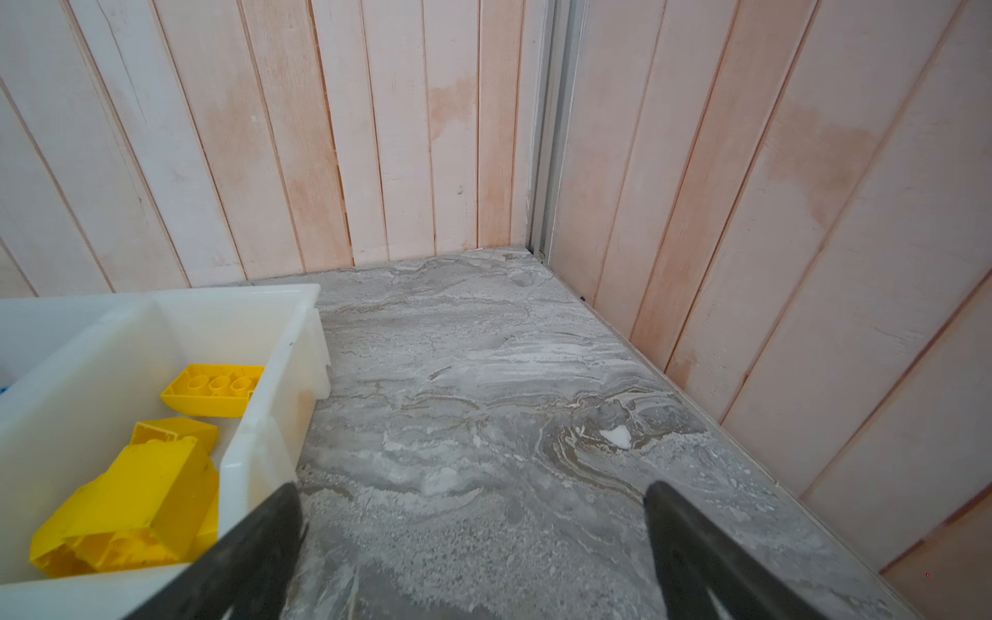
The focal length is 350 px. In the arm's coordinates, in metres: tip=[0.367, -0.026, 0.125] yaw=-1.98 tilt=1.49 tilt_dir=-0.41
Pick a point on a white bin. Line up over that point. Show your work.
White bin: pixel (98, 371)
Where the gripper would land: below the image
Offset right in the image ≈ -0.210 m
Offset up in the image ≈ 0.097 m
Image right, in the arm's axes = (cos(yaw), sin(yaw)) = (cos(-1.98), sin(-1.98)) = (-0.398, -0.917)
Image up, in the arm's axes = (-sin(yaw), cos(yaw)) = (0.917, -0.398)
Move = offset right * image right + offset up * image up = -0.210 * (-0.398, -0.917) + 0.097 * (0.917, -0.398) = (0.173, 0.154) m
Target = tip + move = (0.367, -0.026) + (0.173, 0.154) = (0.540, 0.128) m
Length of the move = sqrt(0.173^2 + 0.154^2) = 0.232 m
Already lined up (within 0.02 m)? 0.232 >= 0.02, so no
